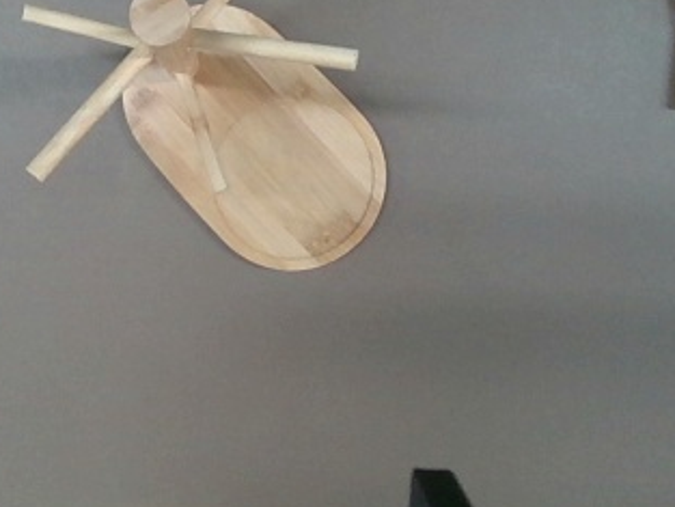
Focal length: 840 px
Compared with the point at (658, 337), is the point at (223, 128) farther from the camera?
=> no
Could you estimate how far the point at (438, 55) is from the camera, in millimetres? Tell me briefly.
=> Around 631mm.
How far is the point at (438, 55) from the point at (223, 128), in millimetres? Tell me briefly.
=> About 170mm.
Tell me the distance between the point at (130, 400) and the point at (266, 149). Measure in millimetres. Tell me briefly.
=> They're about 219mm apart.
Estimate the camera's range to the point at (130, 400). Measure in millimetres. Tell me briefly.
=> It's roughly 636mm from the lens.
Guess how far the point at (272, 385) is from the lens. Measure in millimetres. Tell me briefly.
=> Estimated at 651mm.
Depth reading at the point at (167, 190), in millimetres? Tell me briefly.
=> Somewhere near 614mm.
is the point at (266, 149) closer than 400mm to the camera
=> no
